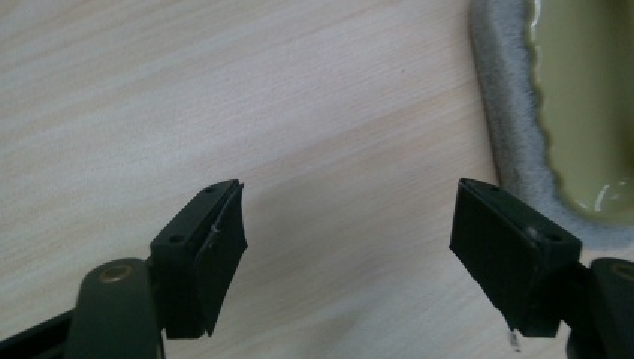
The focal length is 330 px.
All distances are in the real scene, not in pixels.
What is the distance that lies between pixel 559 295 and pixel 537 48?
10.4 centimetres

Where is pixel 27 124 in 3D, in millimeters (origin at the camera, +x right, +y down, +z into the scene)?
(-109, -21, 121)

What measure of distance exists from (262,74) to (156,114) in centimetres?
4.5

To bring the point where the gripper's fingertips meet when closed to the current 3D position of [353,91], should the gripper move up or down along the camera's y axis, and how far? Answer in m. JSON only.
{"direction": "up", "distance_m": 0.046}

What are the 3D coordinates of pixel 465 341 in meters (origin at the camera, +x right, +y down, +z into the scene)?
(0.070, 0.076, 0.151)

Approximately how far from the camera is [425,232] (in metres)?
0.147

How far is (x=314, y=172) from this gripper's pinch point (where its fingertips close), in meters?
0.030

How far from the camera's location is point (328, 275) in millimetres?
140

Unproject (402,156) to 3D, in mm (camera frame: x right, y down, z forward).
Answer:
(38, -11, 145)

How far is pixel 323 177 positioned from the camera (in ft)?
0.458

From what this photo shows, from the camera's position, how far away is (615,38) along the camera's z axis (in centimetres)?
12.6

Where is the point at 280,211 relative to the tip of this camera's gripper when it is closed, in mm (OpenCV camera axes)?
(-25, 6, 23)

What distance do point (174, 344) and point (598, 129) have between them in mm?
190

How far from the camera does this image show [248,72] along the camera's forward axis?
0.134 metres

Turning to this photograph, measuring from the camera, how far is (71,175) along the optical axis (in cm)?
12.4

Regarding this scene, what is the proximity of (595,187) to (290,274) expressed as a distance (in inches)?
5.07

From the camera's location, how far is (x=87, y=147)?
0.125m

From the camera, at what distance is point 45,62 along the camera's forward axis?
12.2cm

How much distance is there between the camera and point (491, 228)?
0.080 m

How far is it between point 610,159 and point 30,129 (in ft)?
0.740

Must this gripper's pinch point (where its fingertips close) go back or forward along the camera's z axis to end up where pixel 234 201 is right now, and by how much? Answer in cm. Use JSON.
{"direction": "back", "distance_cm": 2.3}

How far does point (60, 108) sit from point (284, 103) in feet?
0.282
